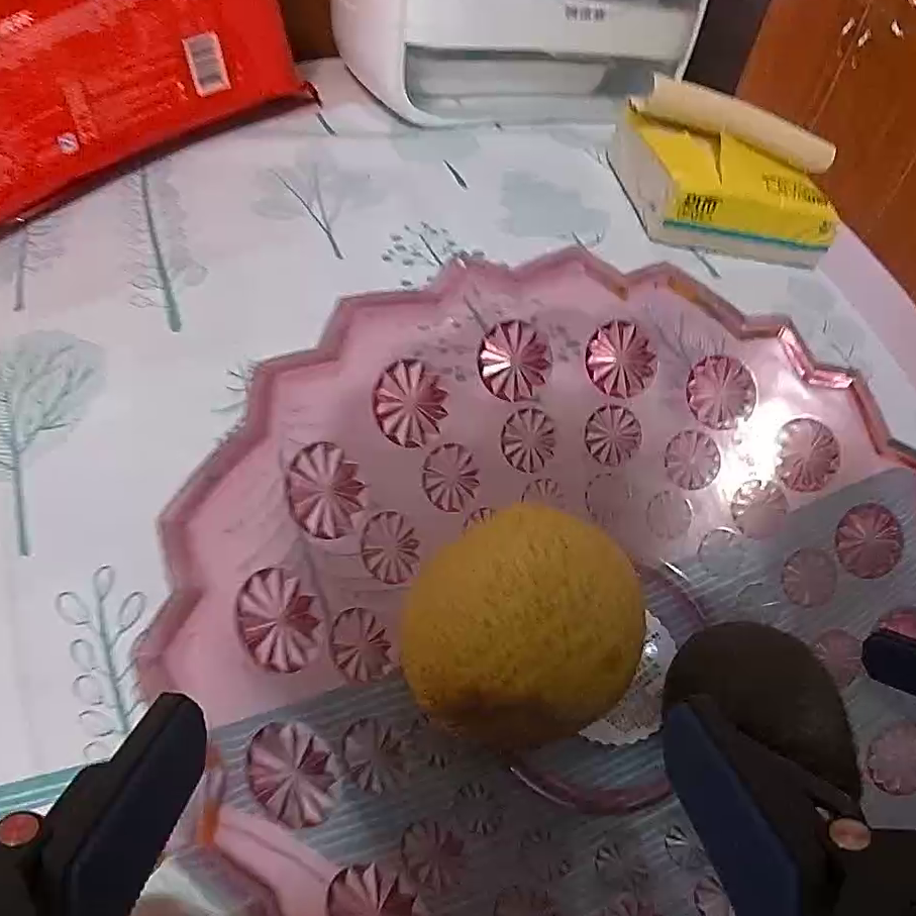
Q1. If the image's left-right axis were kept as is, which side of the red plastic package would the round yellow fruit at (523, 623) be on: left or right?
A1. right

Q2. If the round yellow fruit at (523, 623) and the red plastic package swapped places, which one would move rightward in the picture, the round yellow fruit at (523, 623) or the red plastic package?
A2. the red plastic package

